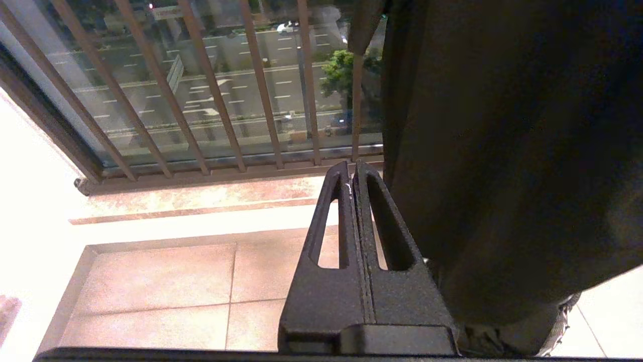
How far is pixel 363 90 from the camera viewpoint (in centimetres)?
96.0

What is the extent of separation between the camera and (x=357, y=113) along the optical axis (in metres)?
1.004

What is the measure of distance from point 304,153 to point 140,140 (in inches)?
21.00

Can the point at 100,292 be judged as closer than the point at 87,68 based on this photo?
No

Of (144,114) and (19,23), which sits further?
(144,114)

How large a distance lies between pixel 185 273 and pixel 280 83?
0.838m

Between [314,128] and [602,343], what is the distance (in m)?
1.156

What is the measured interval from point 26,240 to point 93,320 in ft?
1.195

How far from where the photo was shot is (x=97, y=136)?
985 mm

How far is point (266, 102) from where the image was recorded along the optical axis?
3.107 feet

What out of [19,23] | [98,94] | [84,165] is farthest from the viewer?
[84,165]

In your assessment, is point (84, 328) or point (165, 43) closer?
point (165, 43)

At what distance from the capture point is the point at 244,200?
1.133m

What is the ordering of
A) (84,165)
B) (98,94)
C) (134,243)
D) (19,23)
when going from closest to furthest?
(19,23) < (98,94) < (84,165) < (134,243)

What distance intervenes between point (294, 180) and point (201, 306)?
574mm

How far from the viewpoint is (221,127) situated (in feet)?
3.387

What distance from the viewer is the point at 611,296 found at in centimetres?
114.0

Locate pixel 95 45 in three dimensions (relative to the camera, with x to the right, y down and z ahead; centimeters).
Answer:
(-57.0, -34.3, 81.2)

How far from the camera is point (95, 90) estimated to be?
35.62 inches

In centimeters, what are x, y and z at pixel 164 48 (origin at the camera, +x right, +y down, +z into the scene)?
(-40.2, -34.1, 82.4)

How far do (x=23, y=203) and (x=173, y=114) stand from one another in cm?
61.0

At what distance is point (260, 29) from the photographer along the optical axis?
2.599ft

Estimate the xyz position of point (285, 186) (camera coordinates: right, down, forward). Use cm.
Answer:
(-13.5, 1.0, 115.9)
